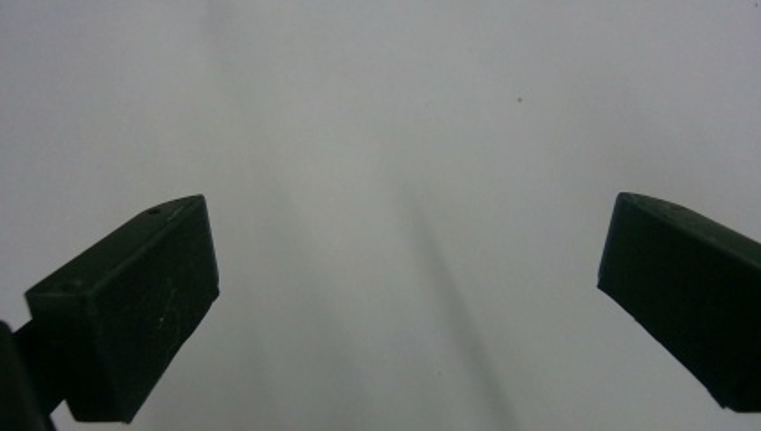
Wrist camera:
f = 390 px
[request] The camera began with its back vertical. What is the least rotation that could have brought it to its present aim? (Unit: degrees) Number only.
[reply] 74
